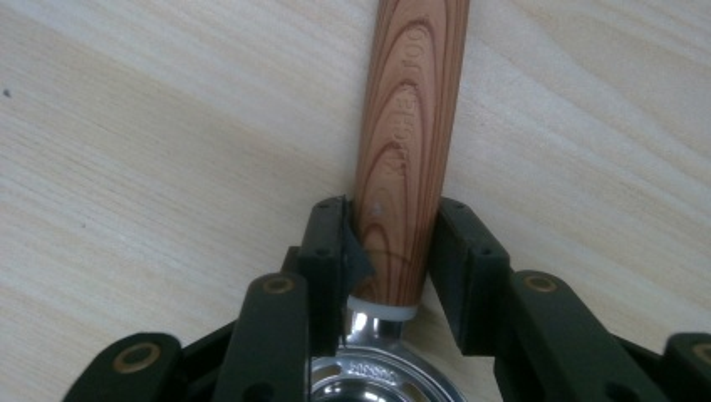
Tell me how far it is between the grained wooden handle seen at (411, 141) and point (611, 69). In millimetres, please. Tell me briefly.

The distance is about 70 millimetres.

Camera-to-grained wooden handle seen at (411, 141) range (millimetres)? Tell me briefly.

It's 82 millimetres away.

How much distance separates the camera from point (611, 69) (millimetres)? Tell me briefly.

The depth is 104 millimetres.

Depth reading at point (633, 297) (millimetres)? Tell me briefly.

Roughly 115 millimetres.

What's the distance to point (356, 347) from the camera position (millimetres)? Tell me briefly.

Close to 92 millimetres.

